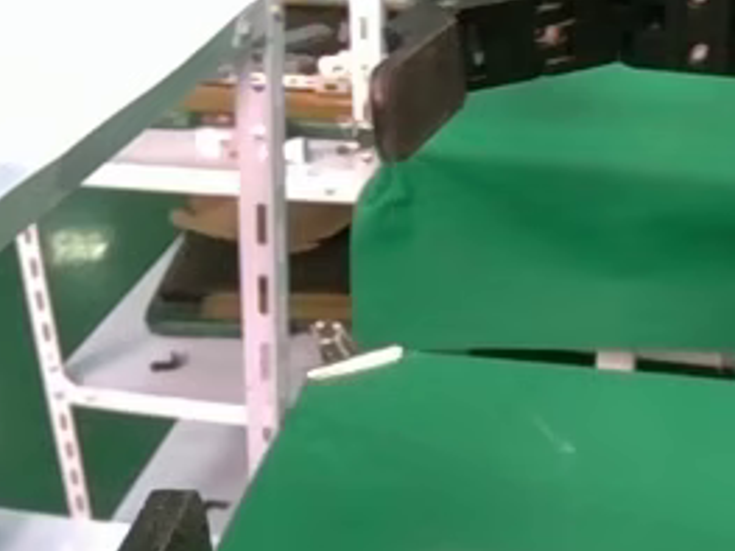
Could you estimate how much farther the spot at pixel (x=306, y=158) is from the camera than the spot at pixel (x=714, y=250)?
0.29 m more distance.
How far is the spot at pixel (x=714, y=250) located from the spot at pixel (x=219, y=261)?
Approximately 1.00 m.
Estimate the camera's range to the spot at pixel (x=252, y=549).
It's about 0.70 m away.
